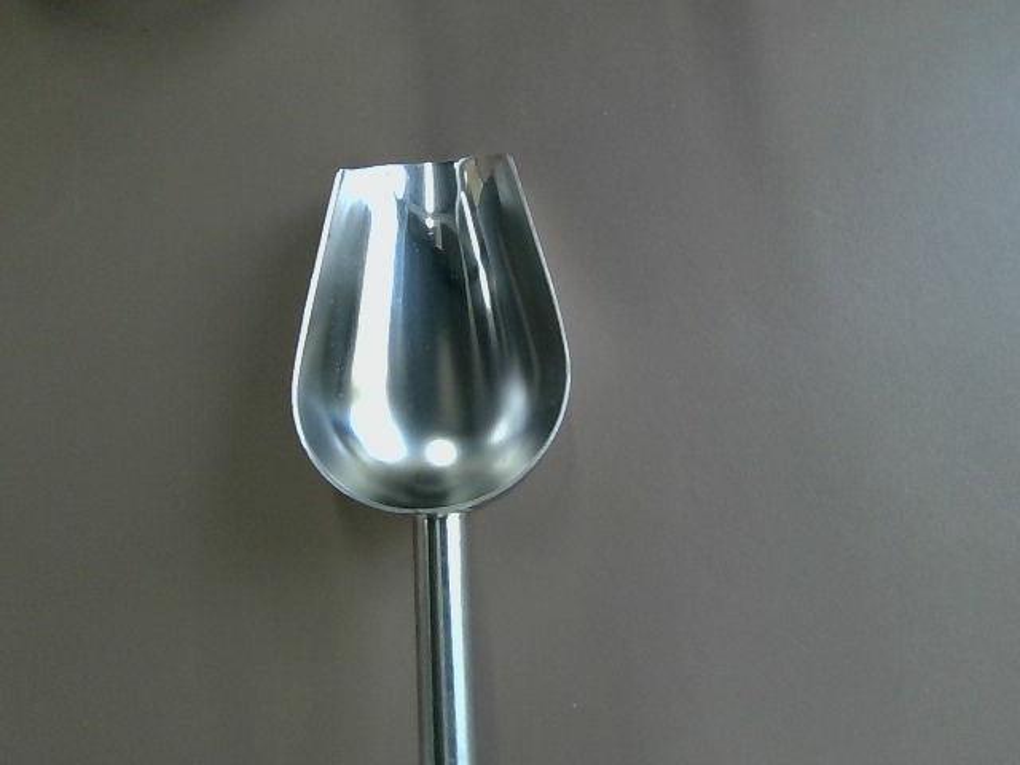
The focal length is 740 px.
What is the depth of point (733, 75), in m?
0.301
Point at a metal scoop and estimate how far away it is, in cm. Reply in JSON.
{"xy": [434, 365], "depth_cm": 27.8}
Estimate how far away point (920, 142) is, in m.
0.291
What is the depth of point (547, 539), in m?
0.285
